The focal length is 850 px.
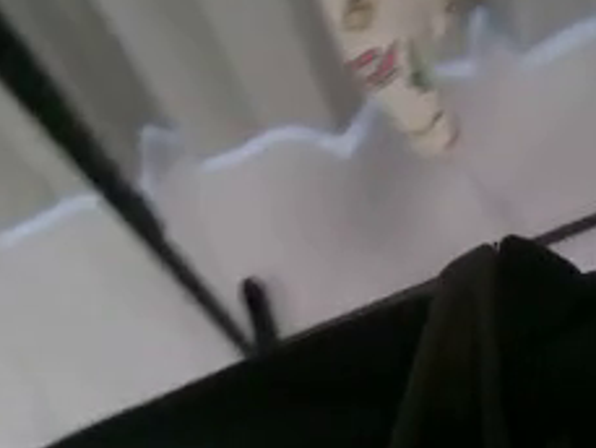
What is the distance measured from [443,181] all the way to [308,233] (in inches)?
9.31

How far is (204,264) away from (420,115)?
2.565 feet

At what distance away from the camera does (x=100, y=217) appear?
1.502 metres

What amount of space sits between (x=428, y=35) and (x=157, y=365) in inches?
31.28

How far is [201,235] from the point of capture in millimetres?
1443

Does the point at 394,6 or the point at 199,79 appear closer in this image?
the point at 394,6

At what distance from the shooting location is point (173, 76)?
1.378m

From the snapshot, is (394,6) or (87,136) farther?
(87,136)

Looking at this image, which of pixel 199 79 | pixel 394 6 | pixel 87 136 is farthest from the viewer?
pixel 199 79

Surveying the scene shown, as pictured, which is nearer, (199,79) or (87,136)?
(87,136)

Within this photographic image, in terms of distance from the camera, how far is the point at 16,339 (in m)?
1.417

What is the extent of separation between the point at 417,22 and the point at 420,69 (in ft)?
0.127

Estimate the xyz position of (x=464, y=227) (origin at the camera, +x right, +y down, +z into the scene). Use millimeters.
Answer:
(267, 6, 1335)

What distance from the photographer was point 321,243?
4.538 feet

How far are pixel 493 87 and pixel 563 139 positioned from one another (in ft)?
0.526

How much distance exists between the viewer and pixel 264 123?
1.479 metres

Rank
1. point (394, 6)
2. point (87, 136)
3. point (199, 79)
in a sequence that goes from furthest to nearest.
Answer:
point (199, 79) > point (87, 136) > point (394, 6)

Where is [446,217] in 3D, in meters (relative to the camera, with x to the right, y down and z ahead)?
(0.241, -0.010, 1.352)

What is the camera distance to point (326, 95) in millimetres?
1398

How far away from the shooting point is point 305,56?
1342mm

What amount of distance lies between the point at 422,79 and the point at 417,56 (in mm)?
19

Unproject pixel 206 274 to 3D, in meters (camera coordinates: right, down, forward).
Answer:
(-0.140, 0.084, 1.405)

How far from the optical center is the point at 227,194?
4.825 ft
